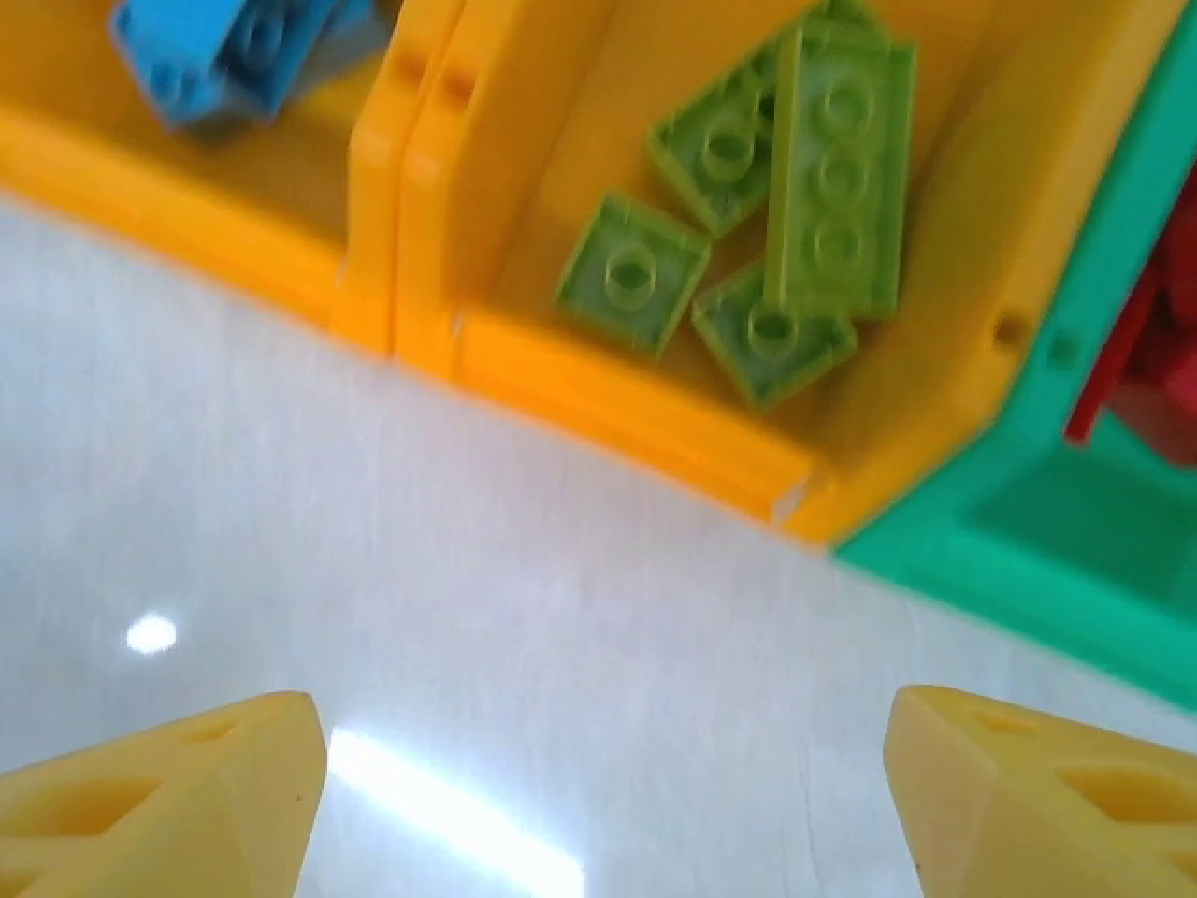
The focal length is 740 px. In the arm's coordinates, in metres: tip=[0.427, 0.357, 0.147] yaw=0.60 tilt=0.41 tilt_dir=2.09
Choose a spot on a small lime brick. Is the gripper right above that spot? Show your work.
Small lime brick: at (846, 88)
Spot straight below the gripper: (585, 549)
Gap right in the image ~ 0.062 m
Gap up in the image ~ 0.116 m
Image right, in the arm's axes = (cos(yaw), sin(yaw)) = (cos(0.60), sin(0.60)) = (0.825, 0.565)
Image up, in the arm's axes = (-sin(yaw), cos(yaw)) = (-0.565, 0.825)
Move = gap right * image right + gap up * image up = 0.062 * (0.825, 0.565) + 0.116 * (-0.565, 0.825) = (-0.014, 0.131) m
Target = tip + move = (0.427, 0.357) + (-0.014, 0.131) = (0.413, 0.488) m
Length of the move = sqrt((-0.014)**2 + 0.131**2) = 0.132 m
Lined up (within 0.02 m)? 0.132 >= 0.02, so no
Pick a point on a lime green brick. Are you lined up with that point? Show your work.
Lime green brick: at (633, 272)
Spot straight below the gripper: (585, 549)
Gap right in the image ~ 0.012 m
Gap up in the image ~ 0.076 m
Image right, in the arm's axes = (cos(yaw), sin(yaw)) = (cos(0.60), sin(0.60)) = (0.825, 0.565)
Image up, in the arm's axes = (-sin(yaw), cos(yaw)) = (-0.565, 0.825)
Move = gap right * image right + gap up * image up = 0.012 * (0.825, 0.565) + 0.076 * (-0.565, 0.825) = (-0.033, 0.069) m
Target = tip + move = (0.427, 0.357) + (-0.033, 0.069) = (0.394, 0.426) m
Length of the move = sqrt((-0.033)**2 + 0.069**2) = 0.076 m
Lined up (within 0.02 m)? 0.076 >= 0.02, so no
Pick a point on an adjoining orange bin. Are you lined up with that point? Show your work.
Adjoining orange bin: at (418, 238)
Spot straight below the gripper: (585, 549)
Gap right in the image ~ -0.034 m
Gap up in the image ~ 0.076 m
Image right, in the arm's axes = (cos(yaw), sin(yaw)) = (cos(0.60), sin(0.60)) = (0.825, 0.565)
Image up, in the arm's axes = (-sin(yaw), cos(yaw)) = (-0.565, 0.825)
Move = gap right * image right + gap up * image up = -0.034 * (0.825, 0.565) + 0.076 * (-0.565, 0.825) = (-0.071, 0.043) m
Target = tip + move = (0.427, 0.357) + (-0.071, 0.043) = (0.356, 0.400) m
Length of the move = sqrt((-0.071)**2 + 0.043**2) = 0.083 m
Lined up (within 0.02 m)? 0.083 >= 0.02, so no
